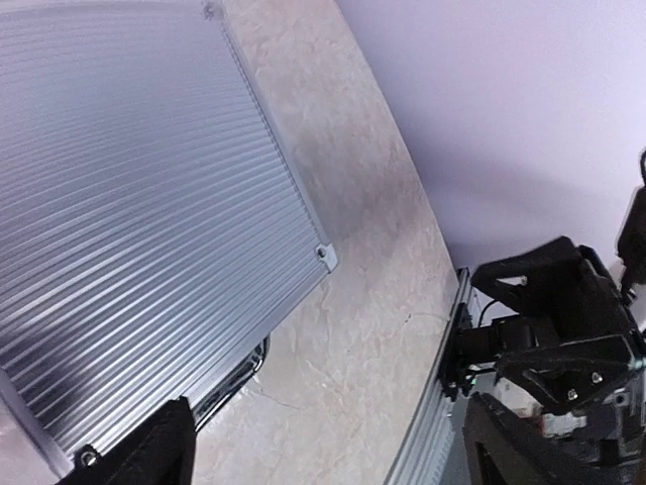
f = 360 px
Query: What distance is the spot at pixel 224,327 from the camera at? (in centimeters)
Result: 15.9
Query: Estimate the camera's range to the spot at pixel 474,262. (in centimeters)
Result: 69.8
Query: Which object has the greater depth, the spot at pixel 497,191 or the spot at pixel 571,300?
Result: spot at pixel 497,191
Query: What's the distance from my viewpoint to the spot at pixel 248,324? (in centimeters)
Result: 17.1
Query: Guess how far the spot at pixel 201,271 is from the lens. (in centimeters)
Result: 15.7
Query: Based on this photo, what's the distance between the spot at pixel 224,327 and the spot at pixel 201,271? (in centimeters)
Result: 2.8
